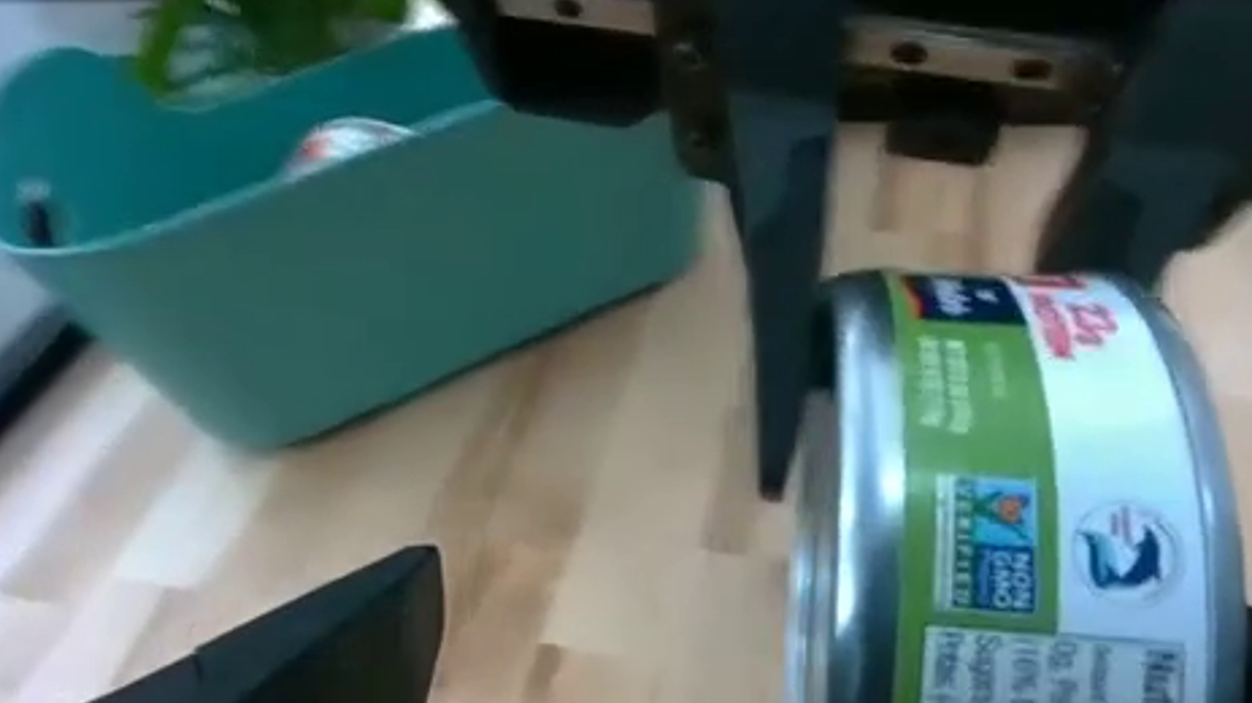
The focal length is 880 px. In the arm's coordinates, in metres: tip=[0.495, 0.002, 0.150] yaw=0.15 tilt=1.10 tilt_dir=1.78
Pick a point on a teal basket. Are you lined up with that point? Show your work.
Teal basket: at (344, 231)
Where the gripper would land if it went straight down: below the image
Error right in the image: about -0.126 m
Error up in the image: about 0.184 m
Image right, in the arm's axes = (cos(yaw), sin(yaw)) = (cos(0.15), sin(0.15)) = (0.989, 0.149)
Image up, in the arm's axes = (-sin(yaw), cos(yaw)) = (-0.149, 0.989)
Move = error right * image right + error up * image up = -0.126 * (0.989, 0.149) + 0.184 * (-0.149, 0.989) = (-0.152, 0.163) m
New position = tip + move = (0.495, 0.002) + (-0.152, 0.163) = (0.343, 0.165) m
Distance to move = sqrt((-0.152)^2 + 0.163^2) = 0.223 m
Lined up (within 0.02 m)? 0.223 >= 0.02, so no
